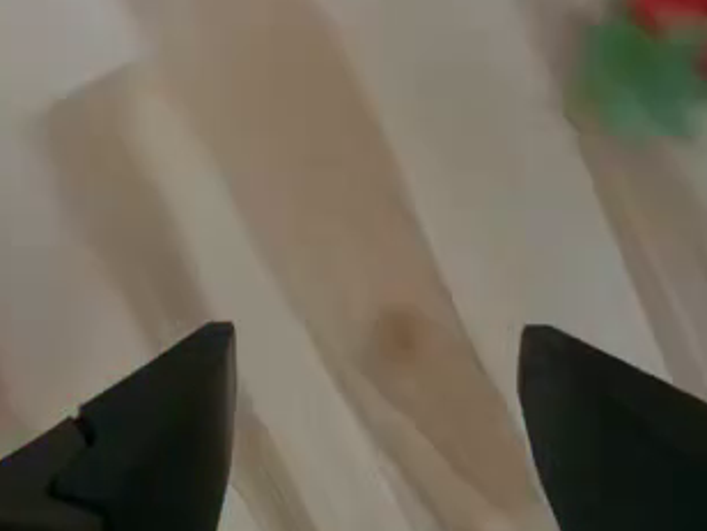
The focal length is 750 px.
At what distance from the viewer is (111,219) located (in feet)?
0.722

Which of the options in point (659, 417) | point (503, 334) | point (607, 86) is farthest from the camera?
point (503, 334)

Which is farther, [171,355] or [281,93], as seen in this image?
[281,93]

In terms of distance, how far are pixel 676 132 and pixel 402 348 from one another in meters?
0.099

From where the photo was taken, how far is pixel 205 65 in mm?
205

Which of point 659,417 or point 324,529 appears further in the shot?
point 324,529

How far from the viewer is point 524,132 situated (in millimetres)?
210

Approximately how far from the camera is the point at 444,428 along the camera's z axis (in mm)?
241

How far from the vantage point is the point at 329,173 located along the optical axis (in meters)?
0.215

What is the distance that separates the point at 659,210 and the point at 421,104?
0.075 meters

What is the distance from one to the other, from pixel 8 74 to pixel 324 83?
0.092 m

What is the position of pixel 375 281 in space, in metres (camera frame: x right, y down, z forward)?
(0.006, 0.005, 0.225)

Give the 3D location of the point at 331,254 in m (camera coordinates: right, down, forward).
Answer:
(-0.007, -0.004, 0.223)

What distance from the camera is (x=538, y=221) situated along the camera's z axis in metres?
0.218

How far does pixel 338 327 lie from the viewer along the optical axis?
0.756ft

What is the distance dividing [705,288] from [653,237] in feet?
0.075

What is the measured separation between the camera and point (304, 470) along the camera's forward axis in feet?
0.810

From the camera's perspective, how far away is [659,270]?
222 mm

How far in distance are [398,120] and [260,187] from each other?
44mm

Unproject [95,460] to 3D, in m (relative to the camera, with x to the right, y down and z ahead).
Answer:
(-0.023, 0.017, 0.065)

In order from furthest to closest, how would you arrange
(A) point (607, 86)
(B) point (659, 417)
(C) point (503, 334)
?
1. (C) point (503, 334)
2. (A) point (607, 86)
3. (B) point (659, 417)

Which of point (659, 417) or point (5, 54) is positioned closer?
point (659, 417)

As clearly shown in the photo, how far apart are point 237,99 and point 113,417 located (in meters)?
0.148
